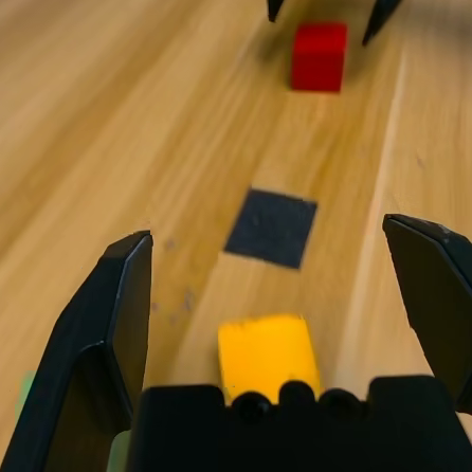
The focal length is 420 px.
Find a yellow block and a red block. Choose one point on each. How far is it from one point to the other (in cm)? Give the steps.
Yellow block: at (268, 354), depth ≈ 18.1 cm
Red block: at (320, 55), depth ≈ 32.5 cm
Gap across the image ≈ 19.5 cm
Depth gap = 32.5 − 18.1 = 14.4 cm
Straight-line distance = √(gap across the image² + depth gap²) = √(19.5² + 14.4²) = 24.2 cm
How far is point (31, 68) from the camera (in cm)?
39.7
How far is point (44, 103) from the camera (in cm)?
36.7
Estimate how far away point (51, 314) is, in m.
0.247
